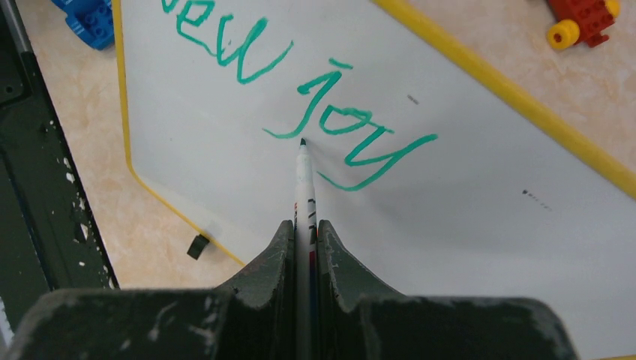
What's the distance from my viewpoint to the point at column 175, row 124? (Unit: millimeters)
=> 238 millimeters
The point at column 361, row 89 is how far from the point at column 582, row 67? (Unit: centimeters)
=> 34.9 centimeters
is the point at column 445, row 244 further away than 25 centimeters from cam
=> No
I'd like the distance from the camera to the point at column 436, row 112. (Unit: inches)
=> 5.5 inches
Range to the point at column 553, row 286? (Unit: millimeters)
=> 163 millimeters
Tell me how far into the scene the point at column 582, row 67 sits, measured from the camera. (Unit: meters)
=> 0.352 meters
